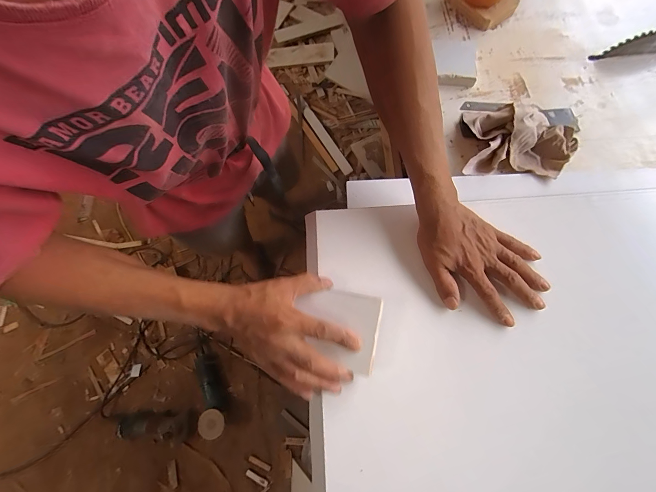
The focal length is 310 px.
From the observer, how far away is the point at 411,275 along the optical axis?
376mm

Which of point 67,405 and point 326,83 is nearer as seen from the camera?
point 67,405

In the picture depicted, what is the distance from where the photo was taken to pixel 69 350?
1.154 metres

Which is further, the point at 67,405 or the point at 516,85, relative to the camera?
the point at 67,405

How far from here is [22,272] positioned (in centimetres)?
28.3

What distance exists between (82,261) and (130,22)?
240mm

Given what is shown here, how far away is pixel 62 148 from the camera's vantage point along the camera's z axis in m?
0.207

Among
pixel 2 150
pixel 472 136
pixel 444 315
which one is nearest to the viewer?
pixel 2 150

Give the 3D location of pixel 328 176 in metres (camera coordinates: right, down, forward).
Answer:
(0.003, -0.303, 1.326)

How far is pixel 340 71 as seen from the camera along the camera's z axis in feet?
4.742

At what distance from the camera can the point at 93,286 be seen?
299 mm

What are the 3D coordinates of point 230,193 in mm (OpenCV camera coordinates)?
(-174, -94, 545)

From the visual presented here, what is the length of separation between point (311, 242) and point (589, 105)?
0.480 metres

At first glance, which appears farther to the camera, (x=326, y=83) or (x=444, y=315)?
(x=326, y=83)

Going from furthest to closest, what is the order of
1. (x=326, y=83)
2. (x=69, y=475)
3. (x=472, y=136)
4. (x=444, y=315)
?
1. (x=326, y=83)
2. (x=69, y=475)
3. (x=472, y=136)
4. (x=444, y=315)

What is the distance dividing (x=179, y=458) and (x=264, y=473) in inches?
11.65

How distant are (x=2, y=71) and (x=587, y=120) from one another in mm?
639

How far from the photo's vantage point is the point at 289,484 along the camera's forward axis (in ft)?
3.287

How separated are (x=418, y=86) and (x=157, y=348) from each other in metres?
1.241

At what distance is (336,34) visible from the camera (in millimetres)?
1478

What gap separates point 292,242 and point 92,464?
105.3 cm

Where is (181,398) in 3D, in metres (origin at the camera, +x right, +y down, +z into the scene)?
(-0.526, 0.548, 1.096)

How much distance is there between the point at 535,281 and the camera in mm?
351
